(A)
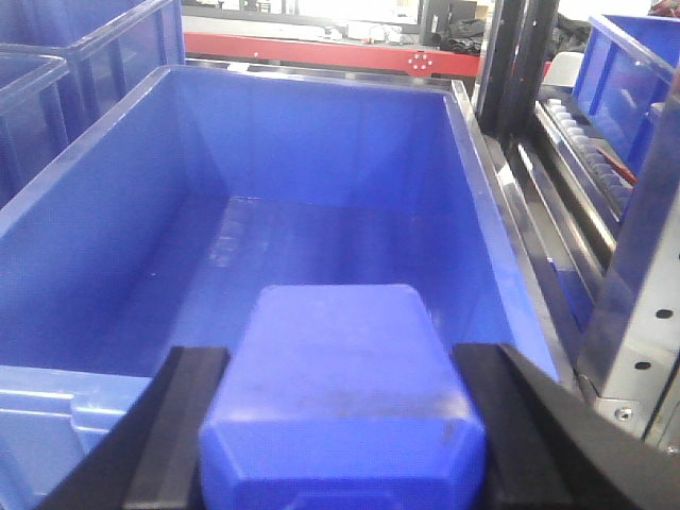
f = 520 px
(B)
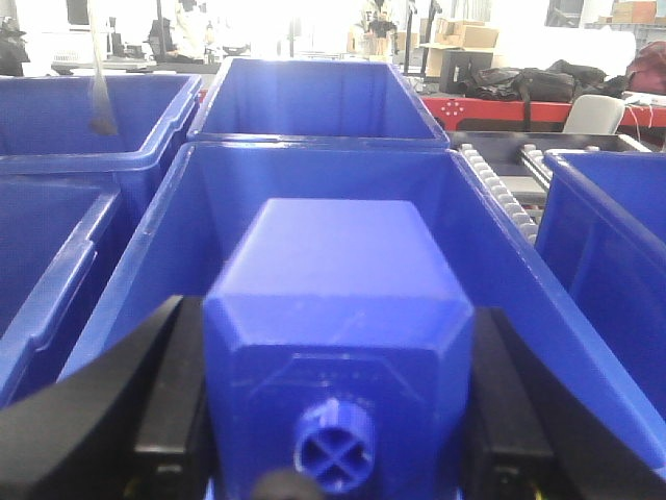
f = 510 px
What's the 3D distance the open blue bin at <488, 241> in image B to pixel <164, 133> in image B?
14.7 inches
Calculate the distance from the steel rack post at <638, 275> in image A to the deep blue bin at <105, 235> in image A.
17.5 inches
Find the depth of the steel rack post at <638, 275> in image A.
15.5 inches
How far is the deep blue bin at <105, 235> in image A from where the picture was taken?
19.1 inches
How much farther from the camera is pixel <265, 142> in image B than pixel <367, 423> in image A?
22.1 inches
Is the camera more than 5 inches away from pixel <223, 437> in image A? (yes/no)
no
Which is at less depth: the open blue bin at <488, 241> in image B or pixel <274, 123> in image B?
the open blue bin at <488, 241> in image B
